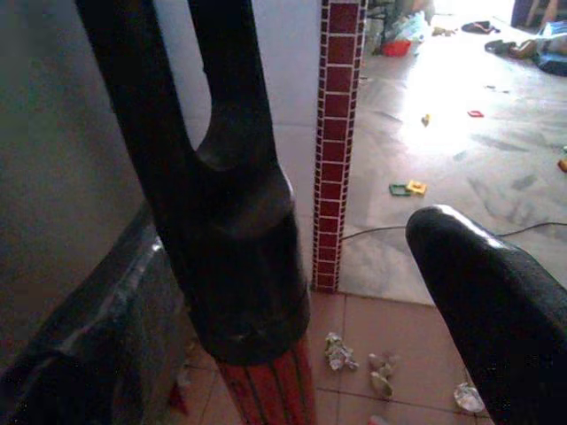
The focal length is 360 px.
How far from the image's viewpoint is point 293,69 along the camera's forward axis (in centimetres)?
68.3

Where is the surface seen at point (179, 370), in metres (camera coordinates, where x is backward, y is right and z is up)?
(-0.784, -0.232, -0.346)

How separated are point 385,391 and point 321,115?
0.61 metres

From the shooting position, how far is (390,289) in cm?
102.3

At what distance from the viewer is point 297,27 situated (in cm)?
63.7

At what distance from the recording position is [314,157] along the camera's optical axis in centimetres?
78.8

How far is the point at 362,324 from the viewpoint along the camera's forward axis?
94.0 centimetres

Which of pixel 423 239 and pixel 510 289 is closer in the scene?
pixel 510 289

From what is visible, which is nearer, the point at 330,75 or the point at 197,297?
the point at 197,297

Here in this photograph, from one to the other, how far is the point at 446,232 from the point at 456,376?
903 millimetres

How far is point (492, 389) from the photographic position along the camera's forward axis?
70 mm

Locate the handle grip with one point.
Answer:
(232, 265)

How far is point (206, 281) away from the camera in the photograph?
0.228 ft

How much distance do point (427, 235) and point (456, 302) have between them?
0.065 feet

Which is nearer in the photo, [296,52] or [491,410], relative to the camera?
[491,410]

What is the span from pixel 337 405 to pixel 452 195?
3.025 ft

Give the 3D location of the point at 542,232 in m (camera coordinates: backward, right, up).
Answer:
(-1.200, 0.851, -0.072)

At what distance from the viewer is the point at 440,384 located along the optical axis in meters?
0.82
